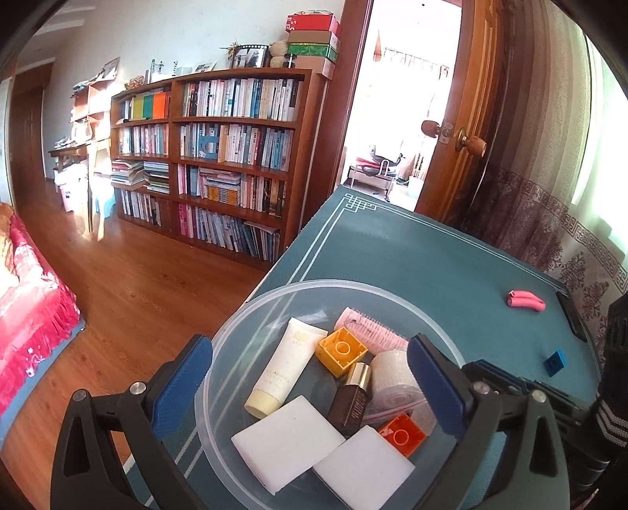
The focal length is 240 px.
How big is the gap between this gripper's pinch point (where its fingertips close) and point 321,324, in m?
0.104

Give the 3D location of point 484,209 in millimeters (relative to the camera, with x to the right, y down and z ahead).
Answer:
(690, -231, 745)

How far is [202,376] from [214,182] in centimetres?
134.8

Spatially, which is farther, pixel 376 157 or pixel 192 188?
pixel 376 157

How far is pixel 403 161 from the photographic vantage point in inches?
116.93

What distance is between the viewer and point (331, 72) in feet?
2.799

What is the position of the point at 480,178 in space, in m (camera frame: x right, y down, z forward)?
(0.720, -0.379, 0.778)

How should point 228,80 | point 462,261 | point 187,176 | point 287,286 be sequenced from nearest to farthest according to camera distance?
point 287,286, point 462,261, point 228,80, point 187,176

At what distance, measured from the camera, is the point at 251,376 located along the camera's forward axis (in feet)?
0.595

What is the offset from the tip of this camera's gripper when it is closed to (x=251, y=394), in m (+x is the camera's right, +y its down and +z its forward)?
(-0.040, 0.054, 0.020)

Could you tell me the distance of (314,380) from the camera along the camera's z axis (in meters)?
0.185

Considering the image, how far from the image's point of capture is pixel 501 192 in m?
0.630

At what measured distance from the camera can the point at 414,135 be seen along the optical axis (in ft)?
9.006

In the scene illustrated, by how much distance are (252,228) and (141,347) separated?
0.858 m

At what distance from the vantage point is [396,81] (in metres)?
2.468

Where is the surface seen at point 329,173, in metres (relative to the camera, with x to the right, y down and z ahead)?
(0.105, -0.497, 1.193)

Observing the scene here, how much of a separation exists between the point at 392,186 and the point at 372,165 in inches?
16.88

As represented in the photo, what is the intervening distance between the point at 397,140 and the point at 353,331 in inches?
134.18

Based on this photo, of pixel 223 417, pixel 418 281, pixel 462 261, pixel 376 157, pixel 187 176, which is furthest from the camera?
pixel 376 157

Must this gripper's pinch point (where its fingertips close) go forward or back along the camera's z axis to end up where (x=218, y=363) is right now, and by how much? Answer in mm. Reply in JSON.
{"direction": "forward", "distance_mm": 27}

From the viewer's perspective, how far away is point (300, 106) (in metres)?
0.841

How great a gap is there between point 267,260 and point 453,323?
1232 millimetres

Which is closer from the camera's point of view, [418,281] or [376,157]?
[418,281]

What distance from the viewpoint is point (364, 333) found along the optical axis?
0.205 meters

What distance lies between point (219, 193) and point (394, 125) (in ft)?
8.820

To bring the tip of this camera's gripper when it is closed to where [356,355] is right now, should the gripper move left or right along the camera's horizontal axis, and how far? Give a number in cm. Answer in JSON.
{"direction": "right", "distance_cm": 3.9}

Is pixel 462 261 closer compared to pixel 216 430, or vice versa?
pixel 216 430
